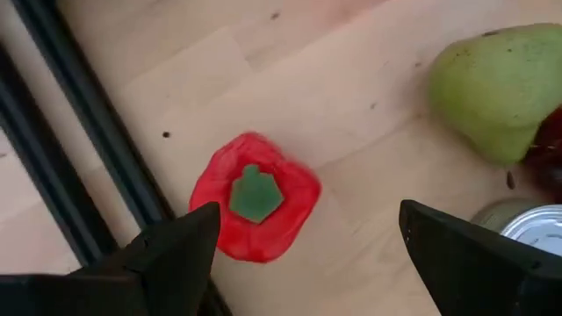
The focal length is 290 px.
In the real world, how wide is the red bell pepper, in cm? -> 6.0
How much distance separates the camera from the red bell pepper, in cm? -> 15.0
